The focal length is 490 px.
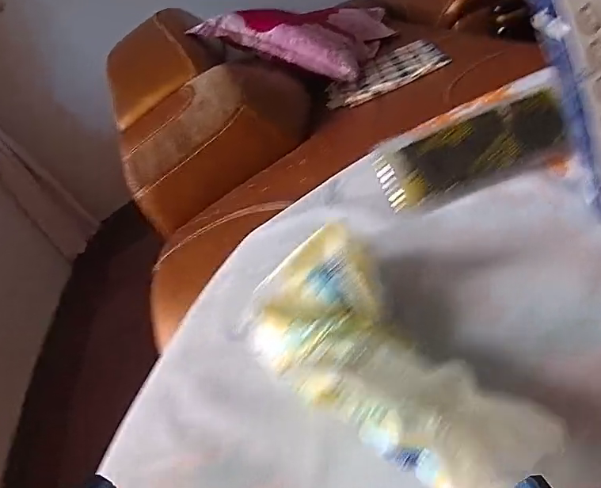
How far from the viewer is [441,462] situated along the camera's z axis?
12.1cm

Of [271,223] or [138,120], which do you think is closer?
[271,223]

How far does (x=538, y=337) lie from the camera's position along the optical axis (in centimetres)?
16.1

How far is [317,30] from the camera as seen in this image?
130.6cm

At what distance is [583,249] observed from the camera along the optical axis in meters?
0.181

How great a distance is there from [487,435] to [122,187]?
8.639ft

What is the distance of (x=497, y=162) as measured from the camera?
242 mm

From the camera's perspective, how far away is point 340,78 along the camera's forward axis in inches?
50.83

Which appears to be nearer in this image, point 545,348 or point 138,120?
point 545,348

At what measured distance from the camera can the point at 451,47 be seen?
120.5cm

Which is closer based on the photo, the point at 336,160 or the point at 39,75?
the point at 336,160

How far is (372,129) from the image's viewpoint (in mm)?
957

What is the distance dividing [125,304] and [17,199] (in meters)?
0.859

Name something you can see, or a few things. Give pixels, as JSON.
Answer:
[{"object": "crumpled yellow wrapper", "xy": [375, 363]}]

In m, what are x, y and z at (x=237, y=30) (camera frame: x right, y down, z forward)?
(-0.172, -0.603, 1.270)

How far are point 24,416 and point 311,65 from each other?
4.858ft

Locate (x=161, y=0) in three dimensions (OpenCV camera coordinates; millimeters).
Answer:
(-685, -1253, 2178)

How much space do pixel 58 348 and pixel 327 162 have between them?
1.507m
